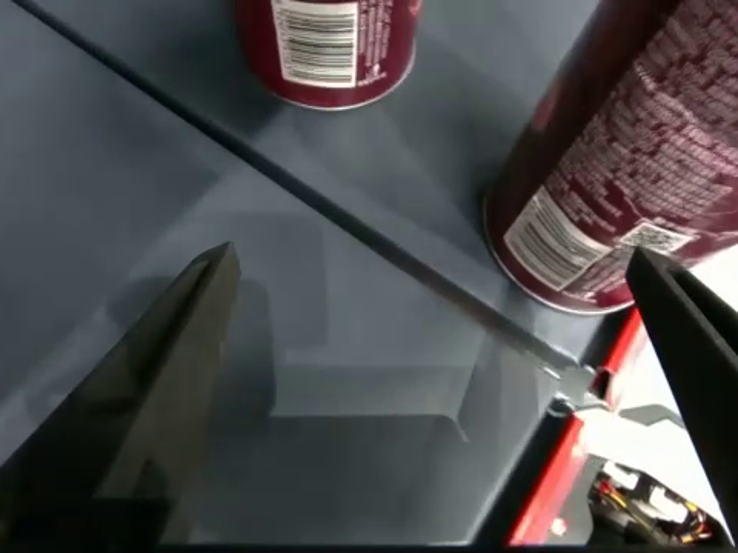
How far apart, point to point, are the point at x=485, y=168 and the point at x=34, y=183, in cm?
Best guess: 15.8 cm.
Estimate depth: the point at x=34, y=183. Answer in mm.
Roughly 182 mm from the viewpoint.
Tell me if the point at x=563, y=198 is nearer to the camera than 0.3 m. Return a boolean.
true
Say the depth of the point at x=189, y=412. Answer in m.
I'd estimate 0.099 m.
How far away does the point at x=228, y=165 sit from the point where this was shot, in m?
Depth: 0.188 m.
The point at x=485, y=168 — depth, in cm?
Roughly 19.1 cm from the viewpoint.
